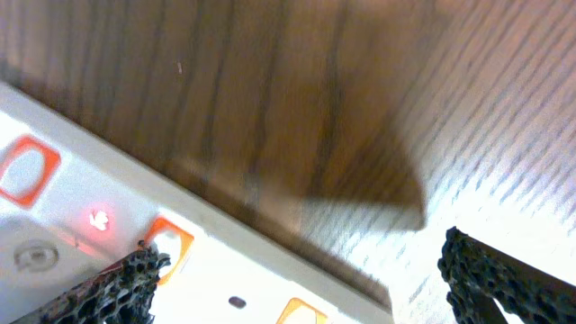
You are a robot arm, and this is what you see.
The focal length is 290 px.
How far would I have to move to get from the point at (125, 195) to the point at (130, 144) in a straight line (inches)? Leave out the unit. 1.0
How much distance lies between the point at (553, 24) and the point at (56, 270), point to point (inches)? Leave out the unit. 6.2
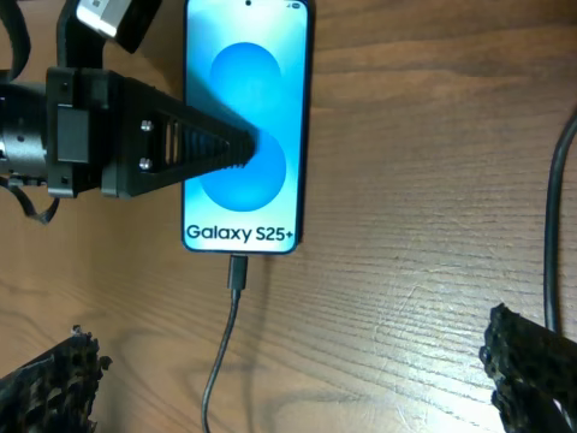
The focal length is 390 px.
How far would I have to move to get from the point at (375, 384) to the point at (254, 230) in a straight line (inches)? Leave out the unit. 4.8
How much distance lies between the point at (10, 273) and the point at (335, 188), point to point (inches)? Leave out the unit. 22.6
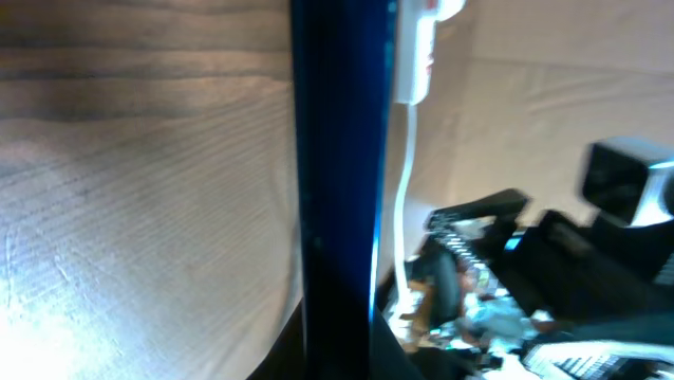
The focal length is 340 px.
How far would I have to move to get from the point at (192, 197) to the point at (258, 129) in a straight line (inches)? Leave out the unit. 2.6
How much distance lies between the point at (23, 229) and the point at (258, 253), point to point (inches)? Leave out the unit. 6.1
